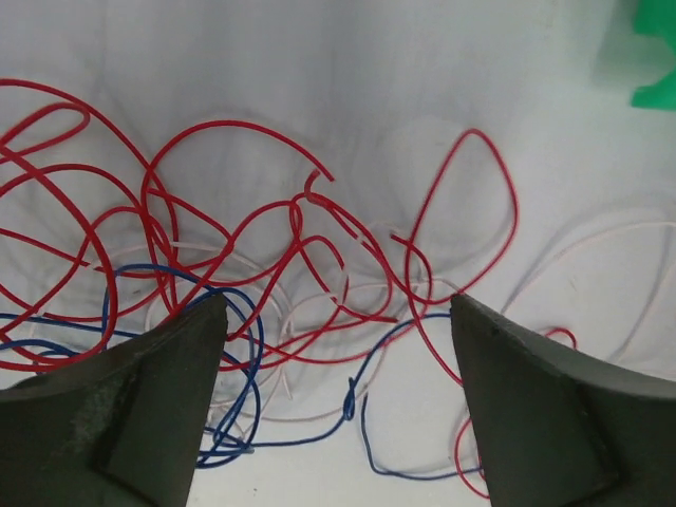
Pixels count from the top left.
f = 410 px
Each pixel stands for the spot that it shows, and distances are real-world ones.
Find the distance between pixel (378, 348) and pixel (226, 142). A rough figure will do. Reply in plain English.
Answer:
Estimated: 11 cm.
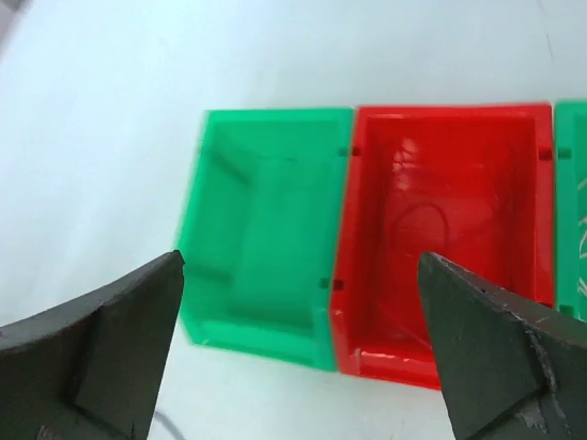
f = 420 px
Find the distance between pixel (299, 101) and pixel (198, 1). A rough figure will do. Reply in plain English.
Answer:
Estimated: 20 cm.
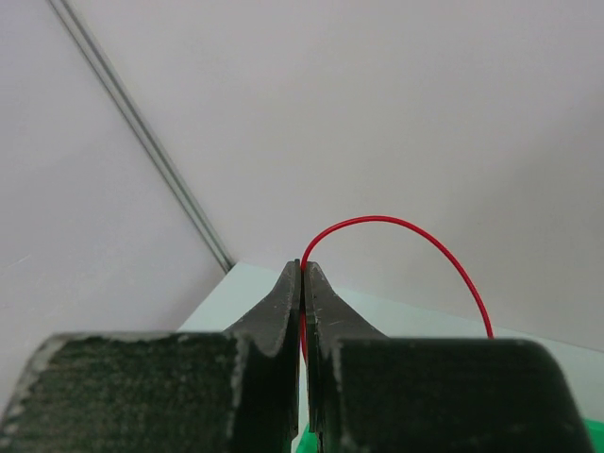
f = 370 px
Find the distance between pixel (490, 274) and pixel (174, 54). A rough figure will do. Reply in plain English.
Answer:
Estimated: 59 cm.
